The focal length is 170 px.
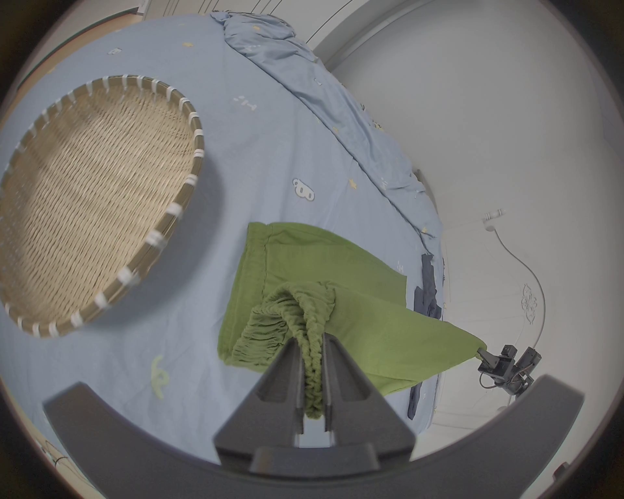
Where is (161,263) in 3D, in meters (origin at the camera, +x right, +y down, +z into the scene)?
(-0.165, 0.015, 0.145)

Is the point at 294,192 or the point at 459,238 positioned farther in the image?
the point at 459,238

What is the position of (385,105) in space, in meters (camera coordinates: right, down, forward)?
(0.589, -1.146, 1.008)

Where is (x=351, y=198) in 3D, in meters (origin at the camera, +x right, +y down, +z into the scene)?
(0.100, -0.127, 0.406)

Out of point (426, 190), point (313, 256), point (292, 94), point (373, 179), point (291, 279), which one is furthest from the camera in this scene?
point (426, 190)

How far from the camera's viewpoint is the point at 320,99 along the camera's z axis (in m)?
0.389

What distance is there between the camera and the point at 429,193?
4.442 ft

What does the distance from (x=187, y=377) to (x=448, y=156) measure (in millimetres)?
1970

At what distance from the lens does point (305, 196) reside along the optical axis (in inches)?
12.05

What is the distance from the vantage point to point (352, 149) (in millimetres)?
469

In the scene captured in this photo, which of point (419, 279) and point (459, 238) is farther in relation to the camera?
point (459, 238)

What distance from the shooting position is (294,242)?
0.851 ft

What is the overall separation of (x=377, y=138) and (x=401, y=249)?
43.1 centimetres

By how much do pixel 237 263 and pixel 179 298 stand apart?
80 mm

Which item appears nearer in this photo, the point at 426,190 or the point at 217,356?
the point at 217,356

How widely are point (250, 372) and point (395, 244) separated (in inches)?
20.58

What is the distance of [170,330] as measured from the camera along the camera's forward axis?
0.447 ft

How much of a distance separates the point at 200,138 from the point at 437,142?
1.736 meters

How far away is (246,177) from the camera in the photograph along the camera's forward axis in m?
0.236

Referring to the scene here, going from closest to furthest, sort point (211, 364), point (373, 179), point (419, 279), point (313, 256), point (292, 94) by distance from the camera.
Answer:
1. point (211, 364)
2. point (313, 256)
3. point (292, 94)
4. point (373, 179)
5. point (419, 279)

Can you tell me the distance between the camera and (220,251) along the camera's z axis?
19.3 cm

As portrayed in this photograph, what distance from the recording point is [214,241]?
190 mm

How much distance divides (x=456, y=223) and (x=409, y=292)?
1.084m
